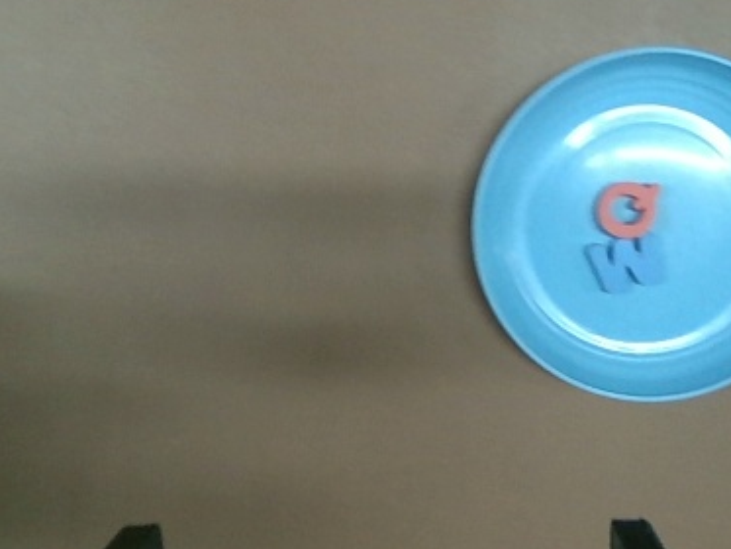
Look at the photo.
- depth at the spot at pixel [671, 12]: 40.6cm
- depth reading for the spot at pixel [398, 314]: 46.7cm
- the spot at pixel [398, 136] z distance from camera: 44.8cm
- lens-to-spot at pixel [516, 269] distance: 43.7cm
- the spot at pixel [577, 202] camera distance: 42.8cm
